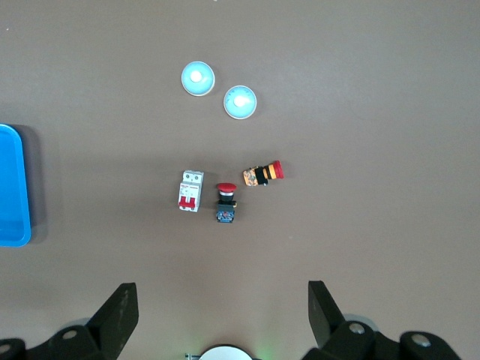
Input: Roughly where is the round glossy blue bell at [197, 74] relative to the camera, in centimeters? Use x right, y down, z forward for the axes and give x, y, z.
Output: (-8.1, -19.4, 52.7)
